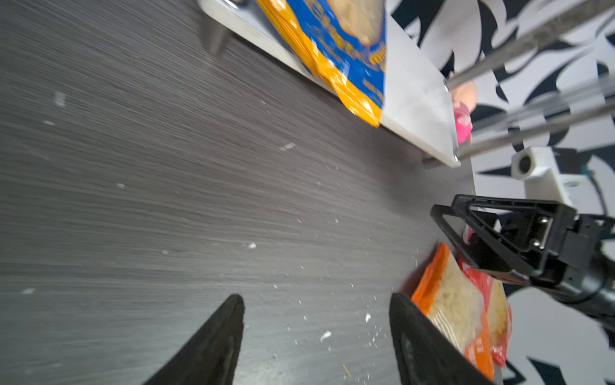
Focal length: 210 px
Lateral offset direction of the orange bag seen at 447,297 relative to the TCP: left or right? right
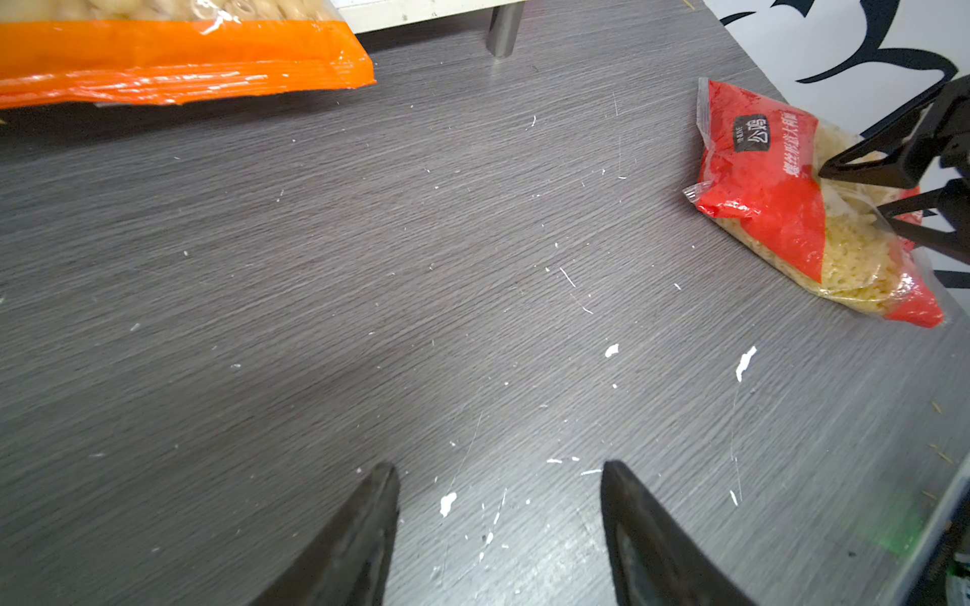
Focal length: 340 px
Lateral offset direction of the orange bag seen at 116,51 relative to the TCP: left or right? left
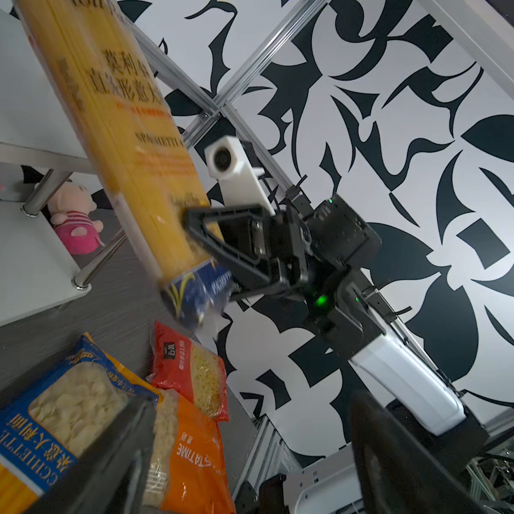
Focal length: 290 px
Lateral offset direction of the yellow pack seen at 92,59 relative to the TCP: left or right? left
